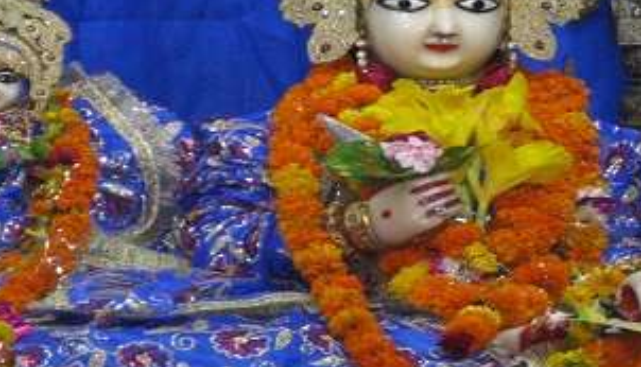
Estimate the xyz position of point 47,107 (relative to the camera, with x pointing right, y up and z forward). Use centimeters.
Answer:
(-69, 19, 991)

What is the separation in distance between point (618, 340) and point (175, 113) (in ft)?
5.89

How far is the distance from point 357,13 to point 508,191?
0.59 m

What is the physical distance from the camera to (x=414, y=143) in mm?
9344

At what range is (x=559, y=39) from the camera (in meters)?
10.6

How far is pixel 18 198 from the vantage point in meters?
9.90

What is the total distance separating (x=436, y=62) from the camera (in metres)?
9.66

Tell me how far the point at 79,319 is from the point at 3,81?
2.51 feet

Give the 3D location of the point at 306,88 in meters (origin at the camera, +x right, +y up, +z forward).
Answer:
(-0.03, 0.24, 9.72)

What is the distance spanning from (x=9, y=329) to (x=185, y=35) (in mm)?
1585

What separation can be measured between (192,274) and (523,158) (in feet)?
2.94

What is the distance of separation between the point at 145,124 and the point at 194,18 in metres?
0.63

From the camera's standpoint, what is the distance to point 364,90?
31.6 ft

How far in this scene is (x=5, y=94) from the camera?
389 inches

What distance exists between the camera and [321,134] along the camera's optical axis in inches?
378

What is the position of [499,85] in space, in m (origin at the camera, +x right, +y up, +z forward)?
(0.44, 0.24, 9.68)

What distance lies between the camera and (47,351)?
9215 mm

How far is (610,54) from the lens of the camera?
10.6 metres
